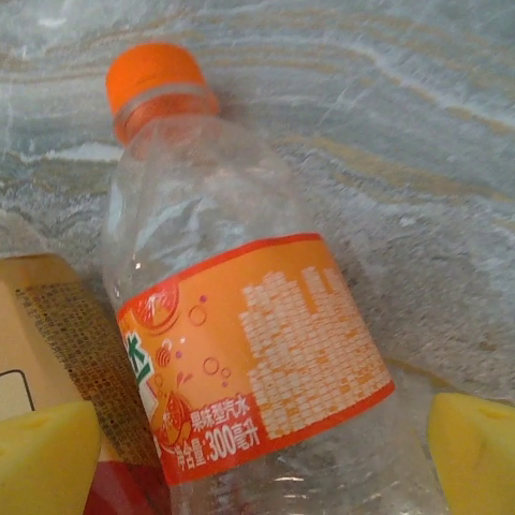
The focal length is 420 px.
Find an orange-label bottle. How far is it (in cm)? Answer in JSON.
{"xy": [252, 353], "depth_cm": 8.1}
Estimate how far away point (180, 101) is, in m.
0.113
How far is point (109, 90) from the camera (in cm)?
12.0
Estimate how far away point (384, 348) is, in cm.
12.7
